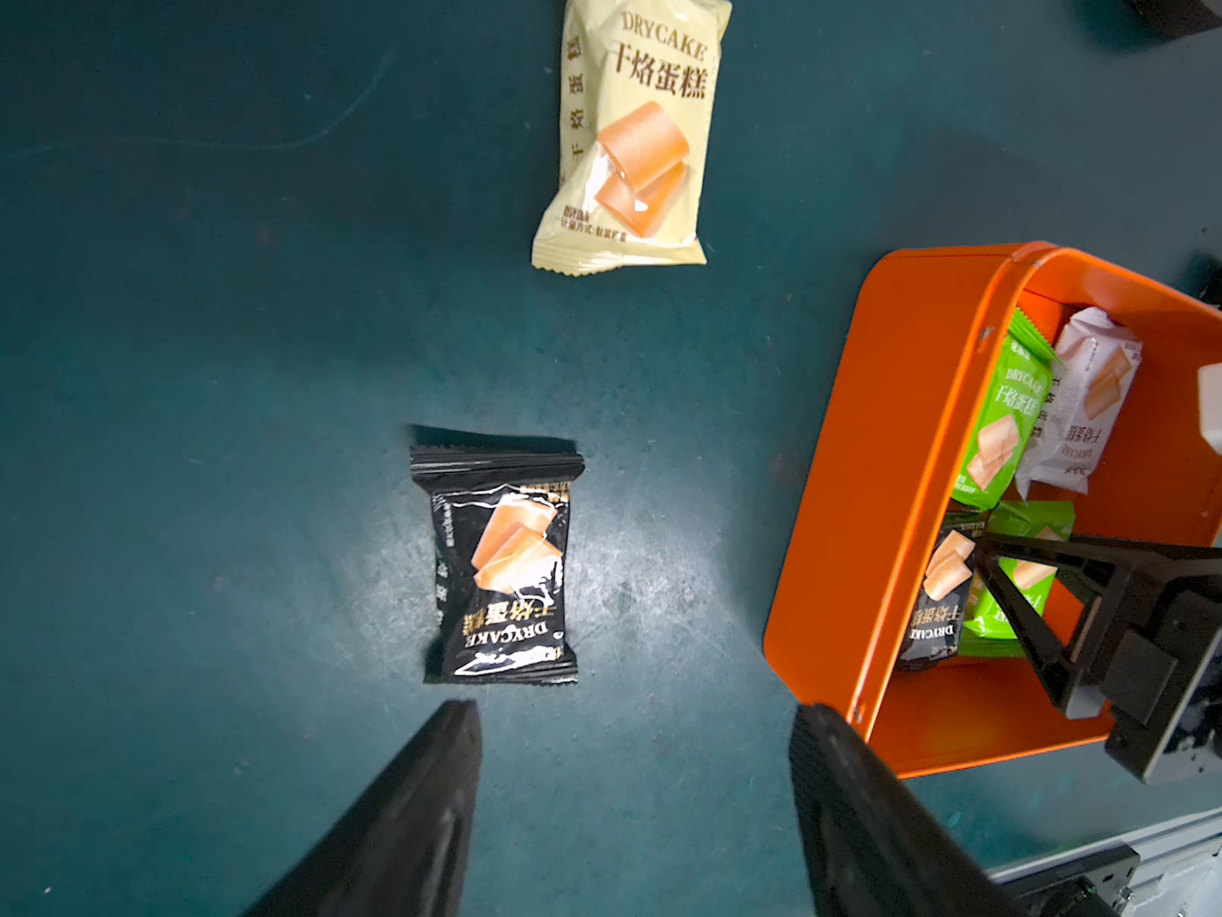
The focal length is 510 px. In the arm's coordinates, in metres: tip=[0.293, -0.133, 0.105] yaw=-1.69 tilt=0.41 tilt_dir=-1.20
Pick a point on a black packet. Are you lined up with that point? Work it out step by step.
Black packet: pixel (501, 494)
Where the gripper would land: (552, 546)
Gap right in the image ≈ -0.014 m
Gap up in the image ≈ 0.018 m
Image right, in the arm's axes = (cos(yaw), sin(yaw)) = (cos(-1.69), sin(-1.69)) = (-0.119, -0.993)
Image up, in the arm's axes = (-sin(yaw), cos(yaw)) = (0.993, -0.119)
Move = gap right · image right + gap up · image up = -0.014 · (-0.119, -0.993) + 0.018 · (0.993, -0.119) = (0.020, 0.012) m
Target = tip + move = (0.293, -0.133) + (0.020, 0.012) = (0.313, -0.121) m
Distance to move = √(0.020² + 0.012²) = 0.023 m
Lined up (within 0.02 m)? 0.023 ≥ 0.02, so no
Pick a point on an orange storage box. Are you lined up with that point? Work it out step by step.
Orange storage box: pixel (964, 714)
Where the gripper would land: (552, 546)
Gap right in the image ≈ 0.182 m
Gap up in the image ≈ -0.102 m
Image right, in the arm's axes = (cos(yaw), sin(yaw)) = (cos(-1.69), sin(-1.69)) = (-0.119, -0.993)
Image up, in the arm's axes = (-sin(yaw), cos(yaw)) = (0.993, -0.119)
Move = gap right · image right + gap up · image up = 0.182 · (-0.119, -0.993) + (-0.102) · (0.993, -0.119) = (-0.123, -0.169) m
Target = tip + move = (0.293, -0.133) + (-0.123, -0.169) = (0.170, -0.302) m
Distance to move = √((-0.123)² + (-0.169)²) = 0.209 m
Lined up (within 0.02 m)? 0.209 ≥ 0.02, so no
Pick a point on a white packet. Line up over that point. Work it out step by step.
White packet: pixel (1097, 348)
Where the gripper would land: (552, 546)
Gap right in the image ≈ 0.245 m
Gap up in the image ≈ 0.050 m
Image right, in the arm's axes = (cos(yaw), sin(yaw)) = (cos(-1.69), sin(-1.69)) = (-0.119, -0.993)
Image up, in the arm's axes = (-sin(yaw), cos(yaw)) = (0.993, -0.119)
Move = gap right · image right + gap up · image up = 0.245 · (-0.119, -0.993) + 0.050 · (0.993, -0.119) = (0.020, -0.249) m
Target = tip + move = (0.293, -0.133) + (0.020, -0.249) = (0.313, -0.382) m
Distance to move = √(0.020² + (-0.249)²) = 0.250 m
Lined up to begin with (within 0.02 m)? 0.250 ≥ 0.02, so no
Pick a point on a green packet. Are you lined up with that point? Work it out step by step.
Green packet: pixel (1020, 377)
Where the gripper would land: (552, 546)
Gap right in the image ≈ 0.204 m
Gap up in the image ≈ 0.041 m
Image right, in the arm's axes = (cos(yaw), sin(yaw)) = (cos(-1.69), sin(-1.69)) = (-0.119, -0.993)
Image up, in the arm's axes = (-sin(yaw), cos(yaw)) = (0.993, -0.119)
Move = gap right · image right + gap up · image up = 0.204 · (-0.119, -0.993) + 0.041 · (0.993, -0.119) = (0.016, -0.207) m
Target = tip + move = (0.293, -0.133) + (0.016, -0.207) = (0.309, -0.340) m
Distance to move = √(0.016² + (-0.207)²) = 0.208 m
Lined up (within 0.02 m)? 0.208 ≥ 0.02, so no
